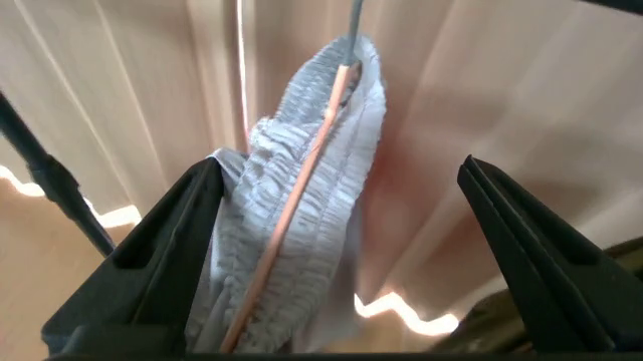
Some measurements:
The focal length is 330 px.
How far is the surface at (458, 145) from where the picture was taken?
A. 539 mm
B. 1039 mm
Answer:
A.
